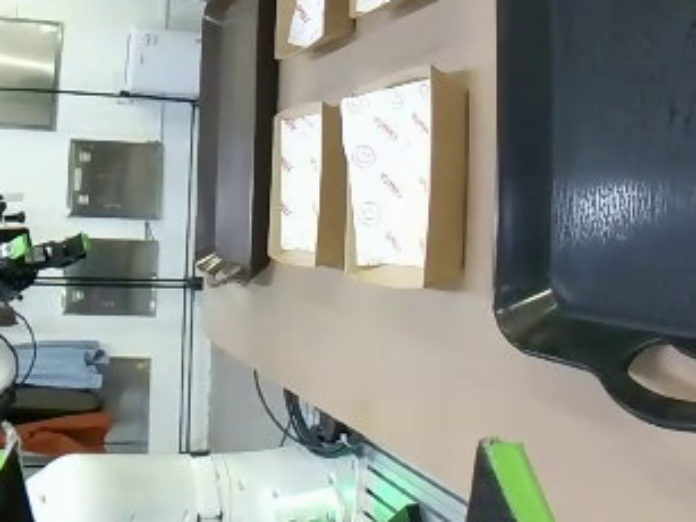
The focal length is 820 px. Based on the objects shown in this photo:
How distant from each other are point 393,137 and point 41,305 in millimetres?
3775

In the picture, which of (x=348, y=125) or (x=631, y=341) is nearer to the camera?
(x=631, y=341)

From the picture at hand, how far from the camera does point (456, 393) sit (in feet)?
1.766

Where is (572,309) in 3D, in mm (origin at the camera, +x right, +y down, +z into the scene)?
(118, 26, 421)

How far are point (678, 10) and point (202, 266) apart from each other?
2.804 ft

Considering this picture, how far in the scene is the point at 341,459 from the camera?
104.5 cm

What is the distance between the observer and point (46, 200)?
3.962 m

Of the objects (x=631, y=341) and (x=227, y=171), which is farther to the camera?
(x=227, y=171)

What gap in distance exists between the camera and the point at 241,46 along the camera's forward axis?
1.015m

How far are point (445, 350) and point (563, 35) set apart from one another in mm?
228

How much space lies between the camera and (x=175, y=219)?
4.232m

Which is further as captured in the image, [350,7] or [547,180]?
[350,7]

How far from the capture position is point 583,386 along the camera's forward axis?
1.383ft

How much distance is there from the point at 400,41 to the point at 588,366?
336 mm

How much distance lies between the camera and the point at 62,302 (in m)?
4.034

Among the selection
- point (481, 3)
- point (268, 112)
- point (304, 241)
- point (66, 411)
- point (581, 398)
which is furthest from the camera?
point (66, 411)

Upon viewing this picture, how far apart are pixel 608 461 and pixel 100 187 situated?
3.954 meters

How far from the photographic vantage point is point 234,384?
384.7 centimetres

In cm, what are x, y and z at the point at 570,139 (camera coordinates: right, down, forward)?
(11.8, -6.3, 42.3)

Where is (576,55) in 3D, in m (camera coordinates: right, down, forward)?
(0.123, -0.107, 0.417)

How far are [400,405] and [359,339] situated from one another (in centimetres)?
8.7

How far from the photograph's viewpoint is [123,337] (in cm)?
416.1

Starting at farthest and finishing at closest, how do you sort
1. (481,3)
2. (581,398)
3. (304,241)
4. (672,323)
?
(304,241), (481,3), (581,398), (672,323)
